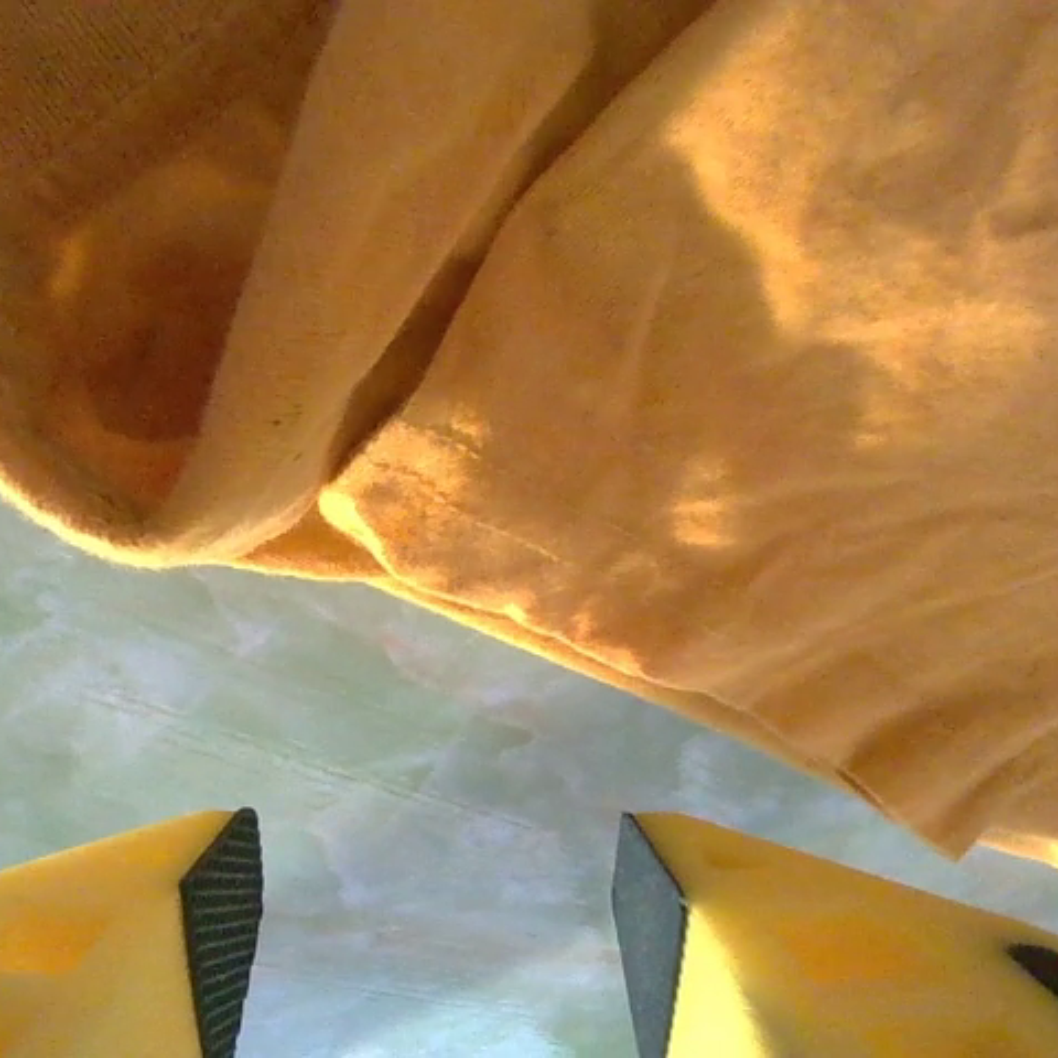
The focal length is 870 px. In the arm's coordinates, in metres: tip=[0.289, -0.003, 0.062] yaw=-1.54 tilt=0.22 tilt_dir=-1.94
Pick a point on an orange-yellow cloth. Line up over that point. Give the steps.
Orange-yellow cloth: pixel (677, 342)
Spot straight below the gripper: (385, 593)
Offset right in the image ≈ 0.037 m
Offset up in the image ≈ 0.036 m
Image right, in the arm's axes = (cos(yaw), sin(yaw)) = (cos(-1.54), sin(-1.54)) = (0.031, -1.000)
Image up, in the arm's axes = (-sin(yaw), cos(yaw)) = (1.000, 0.031)
Move = offset right × image right + offset up × image up = 0.037 × (0.031, -1.000) + 0.036 × (1.000, 0.031) = (0.037, -0.036) m
Target = tip + move = (0.289, -0.003) + (0.037, -0.036) = (0.326, -0.039) m
Distance to move = √(0.037² + (-0.036)²) = 0.052 m
Lined up to begin with (within 0.02 m)? 0.052 ≥ 0.02, so no
